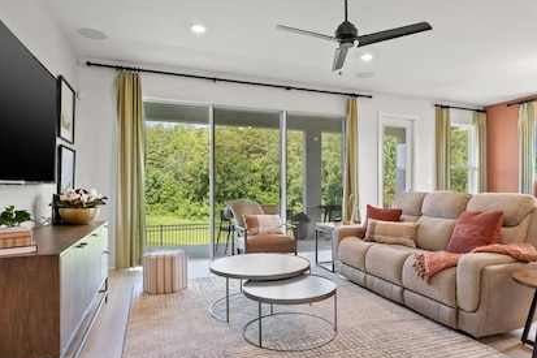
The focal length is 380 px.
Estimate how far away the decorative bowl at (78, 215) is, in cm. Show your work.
Edge pixels: (58, 211), (98, 211)
Real size ≈ 32.3 cm
Size in pixels = 98 - 58 = 40 px
Distance = focal length · real size / size in pixels = 380 · 32.3 / 40 = 306.8 cm
